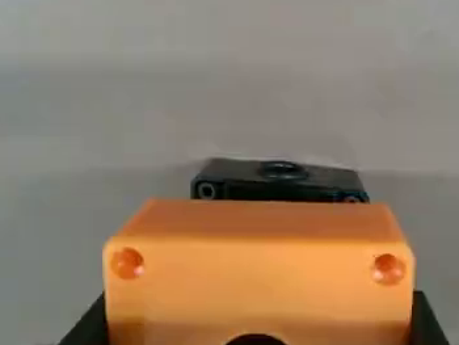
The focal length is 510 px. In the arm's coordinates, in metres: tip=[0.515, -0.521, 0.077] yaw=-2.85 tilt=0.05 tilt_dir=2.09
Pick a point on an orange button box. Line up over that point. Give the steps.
Orange button box: at (259, 323)
Where the gripper would land: (266, 303)
Error right in the picture ≈ 0.000 m
Error up in the picture ≈ 0.010 m (measured in the arm's xy plane; from this camera angle, the point appears below the landing spot)
Picture right, in the arm's axes = (cos(yaw), sin(yaw)) = (cos(-2.85), sin(-2.85)) = (-0.958, -0.287)
Picture up, in the arm's axes = (-sin(yaw), cos(yaw)) = (0.287, -0.958)
Move = error right × picture right + error up × picture up = 0.000 × (-0.958, -0.287) + 0.010 × (0.287, -0.958) = (0.003, -0.010) m
New position = tip + move = (0.515, -0.521) + (0.003, -0.010) = (0.518, -0.531) m
Distance to move = √(0.003² + (-0.010)²) = 0.010 m
Lined up already (within 0.02 m)? 0.010 < 0.02, so yes
